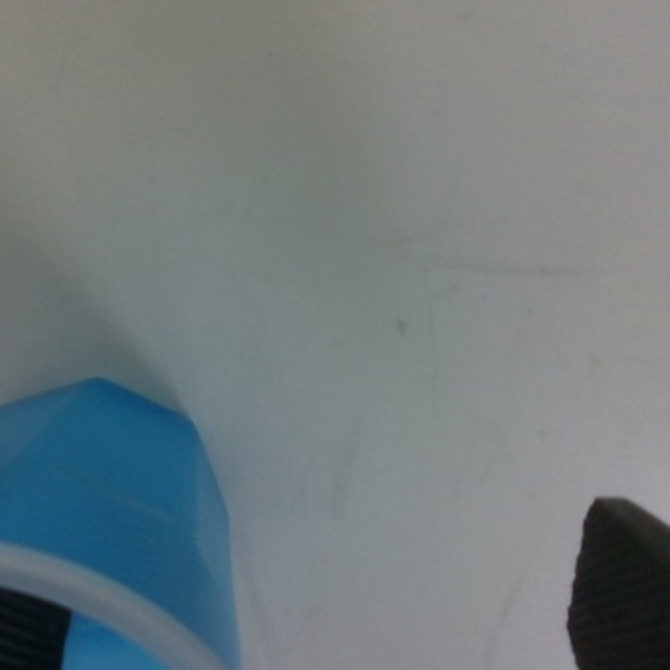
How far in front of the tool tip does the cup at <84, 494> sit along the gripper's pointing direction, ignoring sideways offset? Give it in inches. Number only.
0.4

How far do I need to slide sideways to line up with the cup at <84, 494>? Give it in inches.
left by 1.4

